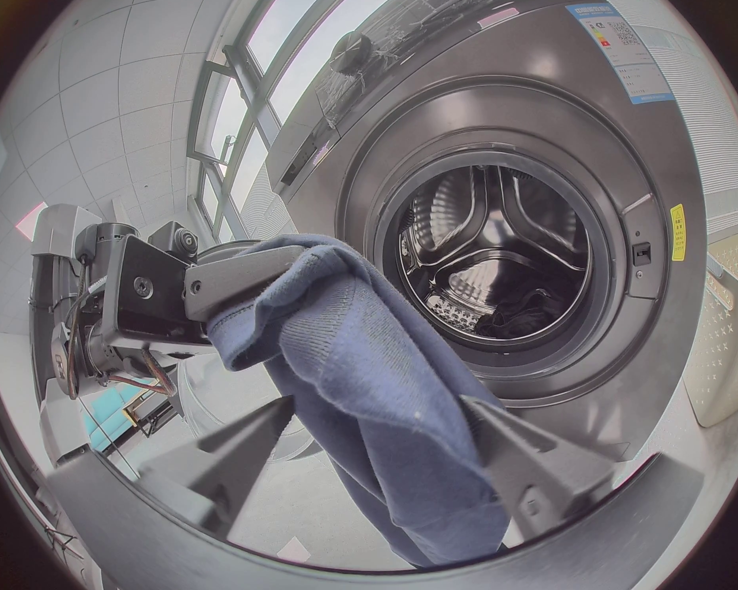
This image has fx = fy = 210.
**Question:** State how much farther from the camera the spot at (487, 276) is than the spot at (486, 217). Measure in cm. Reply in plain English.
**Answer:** Roughly 8.4 centimetres.

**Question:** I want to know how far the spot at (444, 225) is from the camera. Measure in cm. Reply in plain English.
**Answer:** Close to 50.2 centimetres.

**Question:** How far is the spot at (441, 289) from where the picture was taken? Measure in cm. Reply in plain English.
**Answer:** That's 60.0 centimetres.

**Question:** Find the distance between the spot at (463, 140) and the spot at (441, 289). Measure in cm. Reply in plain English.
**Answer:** It comes to 47.4 centimetres.

